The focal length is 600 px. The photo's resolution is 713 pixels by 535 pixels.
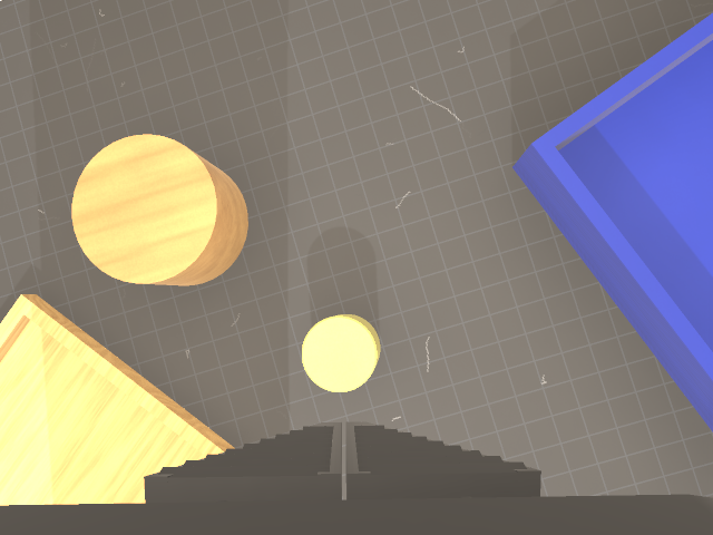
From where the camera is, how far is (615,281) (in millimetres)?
231

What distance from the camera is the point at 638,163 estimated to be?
0.817ft

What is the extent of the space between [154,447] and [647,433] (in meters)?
0.208

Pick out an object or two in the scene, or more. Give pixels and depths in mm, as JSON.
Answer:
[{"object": "cylinder", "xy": [341, 352], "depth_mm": 230}]

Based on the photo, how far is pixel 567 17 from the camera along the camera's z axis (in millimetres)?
257

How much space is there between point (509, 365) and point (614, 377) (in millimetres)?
43

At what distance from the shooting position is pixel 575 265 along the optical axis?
25.2cm

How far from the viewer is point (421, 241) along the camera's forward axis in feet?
0.847

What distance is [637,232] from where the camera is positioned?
0.248 m

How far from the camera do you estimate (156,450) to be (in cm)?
26.1

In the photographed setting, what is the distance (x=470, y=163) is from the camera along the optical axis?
258 millimetres

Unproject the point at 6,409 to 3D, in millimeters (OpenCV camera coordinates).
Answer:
(-156, 63, 267)

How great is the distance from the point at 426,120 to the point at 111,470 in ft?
0.673

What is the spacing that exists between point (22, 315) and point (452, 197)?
0.635 ft

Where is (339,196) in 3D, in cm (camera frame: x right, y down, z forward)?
(-0.8, -3.1, 26.2)

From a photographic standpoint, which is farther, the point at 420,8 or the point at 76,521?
the point at 420,8

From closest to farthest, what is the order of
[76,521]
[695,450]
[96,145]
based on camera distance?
1. [76,521]
2. [695,450]
3. [96,145]
